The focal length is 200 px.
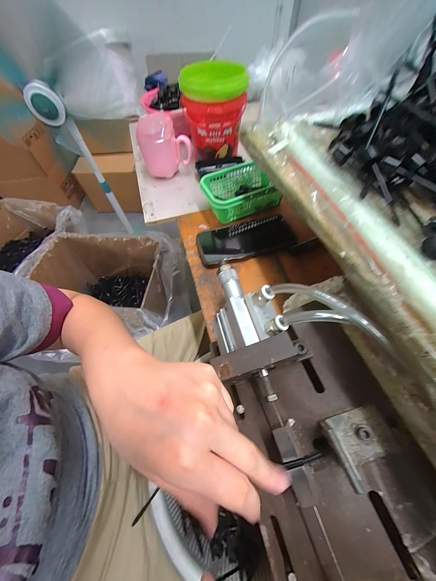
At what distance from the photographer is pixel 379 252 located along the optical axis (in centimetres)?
15.0

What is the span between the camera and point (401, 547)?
0.475 ft

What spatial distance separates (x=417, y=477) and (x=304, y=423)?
81 millimetres

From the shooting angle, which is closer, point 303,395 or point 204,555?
point 303,395

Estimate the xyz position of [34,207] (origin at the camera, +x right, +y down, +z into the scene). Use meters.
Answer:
(-0.845, -0.381, 0.923)

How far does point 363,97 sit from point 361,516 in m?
0.454

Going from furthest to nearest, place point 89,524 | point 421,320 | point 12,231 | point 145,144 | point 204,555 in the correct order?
point 12,231 > point 145,144 > point 204,555 > point 89,524 > point 421,320

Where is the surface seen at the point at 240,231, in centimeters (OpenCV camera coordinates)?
(4.7, -12.0, 41.2)

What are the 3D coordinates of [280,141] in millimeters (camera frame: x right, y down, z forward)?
(79, -186, 251)

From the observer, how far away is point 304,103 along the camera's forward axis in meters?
0.331

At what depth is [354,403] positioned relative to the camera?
0.602ft

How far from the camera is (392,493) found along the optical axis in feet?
0.509

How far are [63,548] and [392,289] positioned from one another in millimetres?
415

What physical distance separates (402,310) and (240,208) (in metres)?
0.295

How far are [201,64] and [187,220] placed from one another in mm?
307

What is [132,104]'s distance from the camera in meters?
1.210

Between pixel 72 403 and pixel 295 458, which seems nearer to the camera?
pixel 295 458

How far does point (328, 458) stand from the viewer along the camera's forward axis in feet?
0.580

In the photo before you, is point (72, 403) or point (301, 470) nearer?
point (301, 470)

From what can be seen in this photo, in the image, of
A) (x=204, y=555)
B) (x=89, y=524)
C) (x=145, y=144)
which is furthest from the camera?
(x=145, y=144)

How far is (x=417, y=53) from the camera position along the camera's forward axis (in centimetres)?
22.4

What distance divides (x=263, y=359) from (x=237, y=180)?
0.370 meters

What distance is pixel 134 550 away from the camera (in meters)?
0.280
